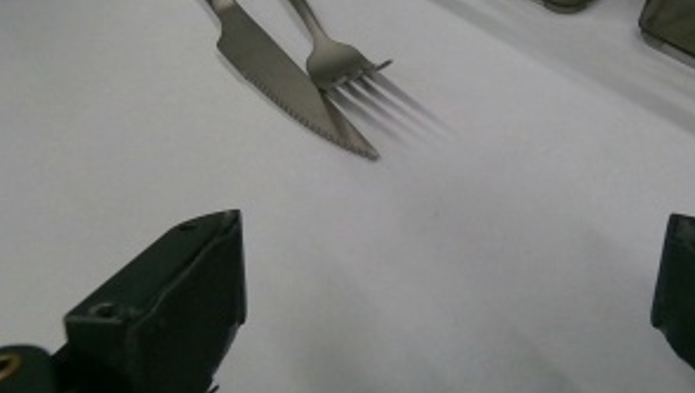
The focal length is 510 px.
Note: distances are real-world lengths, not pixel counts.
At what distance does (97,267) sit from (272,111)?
0.08 m

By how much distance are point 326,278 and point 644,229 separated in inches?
3.63

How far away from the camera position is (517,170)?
0.525 ft

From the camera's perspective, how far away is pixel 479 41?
0.20 meters

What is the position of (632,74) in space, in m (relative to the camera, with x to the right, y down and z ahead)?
(0.105, -0.045, 0.179)

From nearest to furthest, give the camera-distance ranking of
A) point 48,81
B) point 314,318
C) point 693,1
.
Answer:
point 314,318
point 693,1
point 48,81

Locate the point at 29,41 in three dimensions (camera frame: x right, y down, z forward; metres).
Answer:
(-0.150, -0.074, 0.258)

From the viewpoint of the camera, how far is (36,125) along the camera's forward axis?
215 mm

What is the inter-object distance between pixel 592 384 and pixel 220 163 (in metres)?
0.14

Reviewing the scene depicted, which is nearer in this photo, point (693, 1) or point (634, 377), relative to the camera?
point (634, 377)

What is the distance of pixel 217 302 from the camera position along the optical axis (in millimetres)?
80

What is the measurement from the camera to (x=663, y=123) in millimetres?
162

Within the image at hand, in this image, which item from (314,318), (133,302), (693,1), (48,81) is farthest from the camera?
(48,81)

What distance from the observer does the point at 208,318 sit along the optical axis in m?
0.08

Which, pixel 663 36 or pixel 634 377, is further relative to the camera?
pixel 663 36

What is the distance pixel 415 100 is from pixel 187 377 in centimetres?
14.0

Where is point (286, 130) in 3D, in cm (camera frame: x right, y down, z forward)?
(-2.2, -2.4, 18.9)

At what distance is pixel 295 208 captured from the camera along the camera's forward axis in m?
0.17

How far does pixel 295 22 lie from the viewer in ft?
0.77

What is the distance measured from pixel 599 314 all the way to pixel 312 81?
13.2 centimetres

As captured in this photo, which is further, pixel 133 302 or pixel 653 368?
pixel 653 368

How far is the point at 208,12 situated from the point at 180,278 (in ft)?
0.69

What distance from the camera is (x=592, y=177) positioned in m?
0.15
